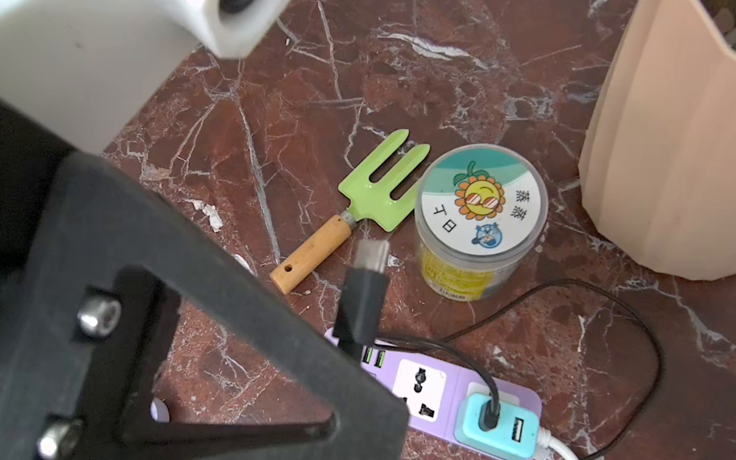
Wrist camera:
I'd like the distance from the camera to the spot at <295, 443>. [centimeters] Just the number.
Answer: 7.7
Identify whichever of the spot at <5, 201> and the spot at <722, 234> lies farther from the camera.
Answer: spot at <722, 234>
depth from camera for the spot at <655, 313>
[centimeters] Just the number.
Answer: 33.3
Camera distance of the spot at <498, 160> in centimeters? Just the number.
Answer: 29.8
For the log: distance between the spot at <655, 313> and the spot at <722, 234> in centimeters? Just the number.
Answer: 9.2
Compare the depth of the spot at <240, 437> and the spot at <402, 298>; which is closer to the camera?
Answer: spot at <240, 437>
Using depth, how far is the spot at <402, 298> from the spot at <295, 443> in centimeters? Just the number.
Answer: 27.9
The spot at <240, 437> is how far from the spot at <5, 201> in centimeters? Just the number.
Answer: 5.9
